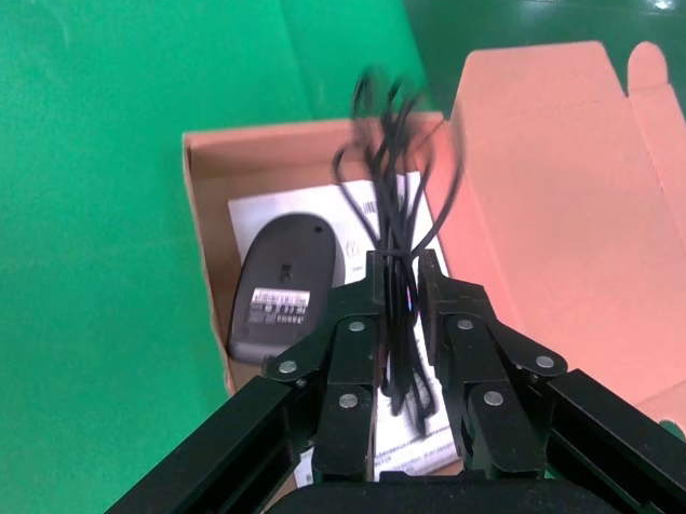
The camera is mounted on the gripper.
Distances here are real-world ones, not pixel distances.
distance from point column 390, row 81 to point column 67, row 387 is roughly 31cm
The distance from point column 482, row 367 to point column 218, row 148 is 24cm.
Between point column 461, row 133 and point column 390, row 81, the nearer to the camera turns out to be point column 461, row 133.
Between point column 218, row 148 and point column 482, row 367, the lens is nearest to point column 482, row 367.
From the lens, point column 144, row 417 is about 27cm away.
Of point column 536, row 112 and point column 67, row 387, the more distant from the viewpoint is point column 536, row 112.
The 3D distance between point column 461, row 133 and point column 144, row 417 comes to 26cm.
